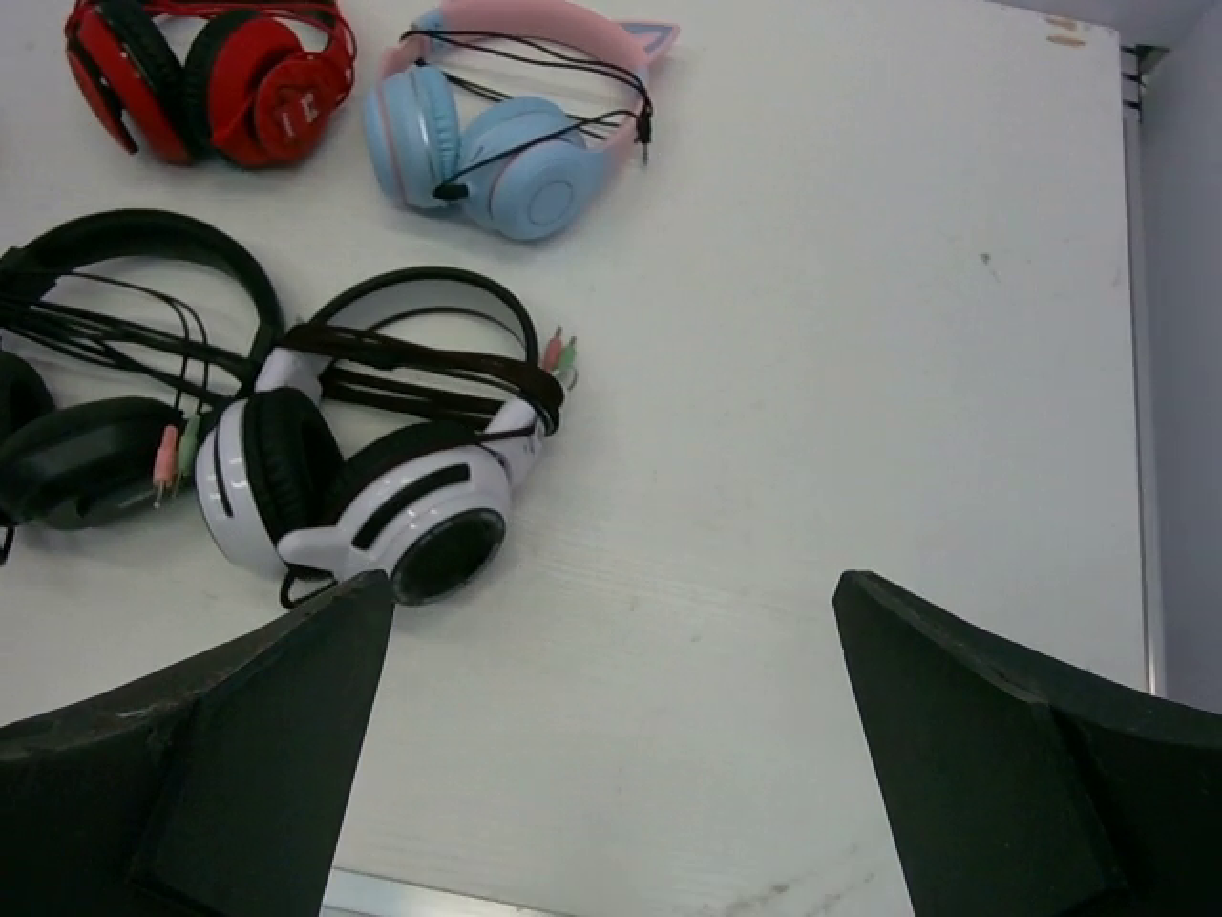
To reach the white-and-black headset seen at 413,507, does the black headset seen at 73,463 need to go left or right, judging by the image? Return JSON.
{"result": "right"}

Does the white-and-black headset seen at 413,507 measure less than 8 centimetres in width? Return JSON.
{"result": false}

Relative to the headphones seen at 252,96, where is the black headset seen at 73,463 along the camera's left/right, up/down and forward/back axes? [cm] Use signs: + is right and down and forward. Return JSON.
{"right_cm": -4.8, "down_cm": 21.6, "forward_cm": -7.9}

From the white-and-black headset seen at 413,507, is the headphones down or up in the frame? Return JSON.
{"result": "up"}

